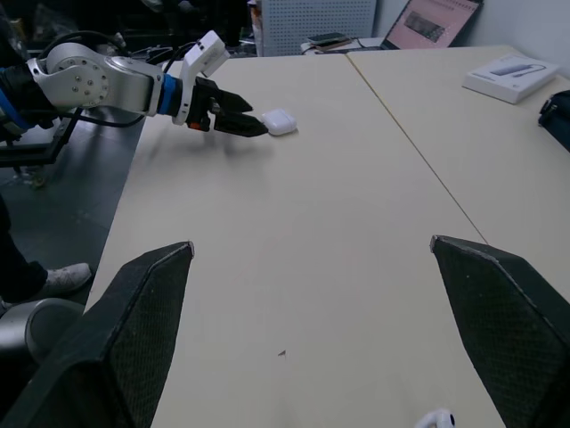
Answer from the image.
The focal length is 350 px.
Operator: In this image, which is closer: the spot at pixel (284,156) or the spot at pixel (544,379)?
Robot: the spot at pixel (544,379)
Operator: From the spot at pixel (284,156), how far is the spot at pixel (392,163)?
Robot: Roughly 144 millimeters in a straight line.
Operator: Would you say the spot at pixel (392,163) is behind the spot at pixel (496,267), depth-wise, from the camera's view? Reply YES or NO.
Robot: YES
Operator: How long would a straight line from the spot at pixel (327,42) to the spot at pixel (544,379) be?
Robot: Somewhere around 1212 millimeters.
Operator: Which is closest to the camera between the spot at pixel (414,184) and the spot at pixel (327,42)?
Robot: The spot at pixel (414,184) is the nearer one.
Operator: Tell me the distance from the viewpoint to the spot at pixel (414,384).
Robot: Depth: 255 millimeters.
Operator: Roughly how far is the spot at pixel (414,184) from the spot at pixel (414,384) in the actual scene?
Robot: Roughly 250 millimeters.
